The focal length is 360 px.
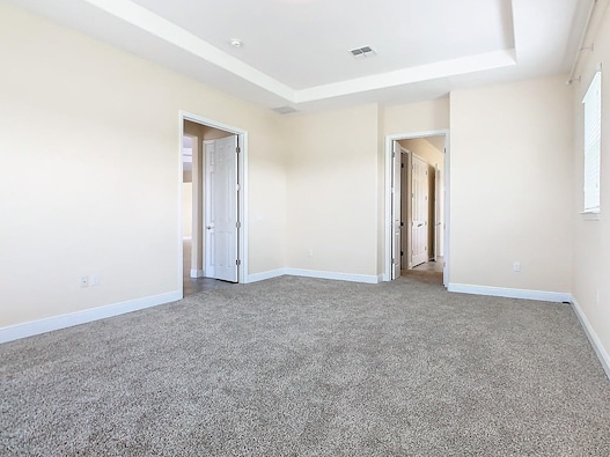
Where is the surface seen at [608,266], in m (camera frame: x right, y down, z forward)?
(2.12, 0.27, 2.53)

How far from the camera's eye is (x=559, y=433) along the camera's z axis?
1777mm

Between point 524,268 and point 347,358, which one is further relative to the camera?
point 524,268

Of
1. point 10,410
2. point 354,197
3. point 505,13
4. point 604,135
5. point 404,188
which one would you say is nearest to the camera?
point 10,410

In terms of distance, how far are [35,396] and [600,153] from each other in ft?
13.9

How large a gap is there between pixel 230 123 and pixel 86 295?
2.99 meters

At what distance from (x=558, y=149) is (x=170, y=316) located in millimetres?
4924

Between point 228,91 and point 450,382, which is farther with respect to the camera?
point 228,91

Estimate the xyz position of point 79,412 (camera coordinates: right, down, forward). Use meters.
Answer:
(-1.21, 0.99, 1.98)

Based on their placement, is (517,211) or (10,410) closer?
(10,410)

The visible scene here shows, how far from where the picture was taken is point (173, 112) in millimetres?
4444

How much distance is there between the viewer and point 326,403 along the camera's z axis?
6.79 ft

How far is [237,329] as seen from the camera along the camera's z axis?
3.42 meters

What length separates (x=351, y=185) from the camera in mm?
5858

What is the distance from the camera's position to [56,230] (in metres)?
3.38

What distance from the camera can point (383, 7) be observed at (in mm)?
3281

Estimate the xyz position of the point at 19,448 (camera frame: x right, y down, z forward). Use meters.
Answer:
(-1.30, 1.00, 1.68)

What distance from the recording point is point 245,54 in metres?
4.32

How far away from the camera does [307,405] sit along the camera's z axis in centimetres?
204

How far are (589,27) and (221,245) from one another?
5.23 metres

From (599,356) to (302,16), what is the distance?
378cm

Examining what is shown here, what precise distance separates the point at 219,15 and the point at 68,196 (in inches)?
88.6

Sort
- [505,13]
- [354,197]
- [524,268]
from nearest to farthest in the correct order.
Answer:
[505,13], [524,268], [354,197]
